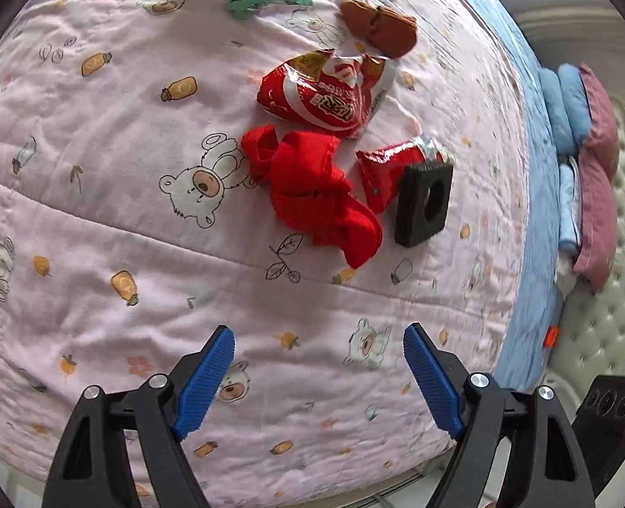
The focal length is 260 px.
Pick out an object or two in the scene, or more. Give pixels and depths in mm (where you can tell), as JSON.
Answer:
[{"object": "torn red snack wrapper", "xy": [321, 98], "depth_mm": 134}, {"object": "brown cloth", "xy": [381, 26]}, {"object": "pink bear-print quilt", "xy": [106, 198], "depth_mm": 114}, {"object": "smaller red foil wrapper", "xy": [392, 164], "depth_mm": 182}, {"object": "knotted red cloth", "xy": [318, 198], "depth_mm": 141}]

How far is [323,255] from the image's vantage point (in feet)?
0.618

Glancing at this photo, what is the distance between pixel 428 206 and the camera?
218mm

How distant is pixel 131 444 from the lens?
0.408 feet

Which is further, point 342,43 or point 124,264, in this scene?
point 342,43

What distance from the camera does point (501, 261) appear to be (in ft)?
1.094

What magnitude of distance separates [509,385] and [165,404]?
2.885 ft

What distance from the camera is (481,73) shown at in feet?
0.994

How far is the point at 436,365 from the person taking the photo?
0.080 meters

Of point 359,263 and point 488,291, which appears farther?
point 488,291

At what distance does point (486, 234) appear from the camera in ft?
0.982

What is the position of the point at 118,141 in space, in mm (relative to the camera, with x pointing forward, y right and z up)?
(112, -116, 67)

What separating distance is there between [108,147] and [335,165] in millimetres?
157

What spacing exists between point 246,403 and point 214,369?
10.3 centimetres

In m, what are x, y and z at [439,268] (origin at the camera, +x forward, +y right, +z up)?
(0.255, 0.135, -0.015)

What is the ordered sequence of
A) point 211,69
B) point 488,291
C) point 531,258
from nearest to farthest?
point 211,69 → point 488,291 → point 531,258

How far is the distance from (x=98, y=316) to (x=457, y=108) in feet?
1.376

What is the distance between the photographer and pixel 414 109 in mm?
224
